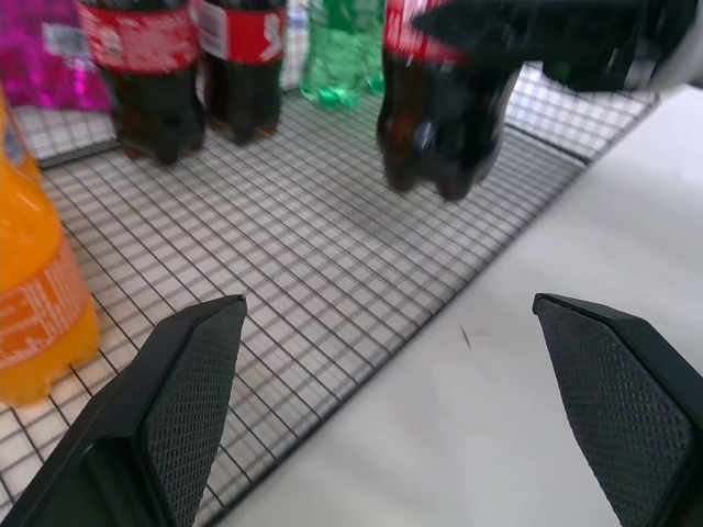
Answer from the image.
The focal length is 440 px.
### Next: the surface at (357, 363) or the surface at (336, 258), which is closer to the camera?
the surface at (357, 363)

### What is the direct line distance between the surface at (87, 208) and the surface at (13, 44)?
roughly 0.158 metres

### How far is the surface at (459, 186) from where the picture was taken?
roughly 0.201 metres

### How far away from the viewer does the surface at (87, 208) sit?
roughly 0.272 metres

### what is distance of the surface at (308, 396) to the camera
roughly 0.202 metres

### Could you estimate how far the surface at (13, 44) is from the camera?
roughly 0.316 metres

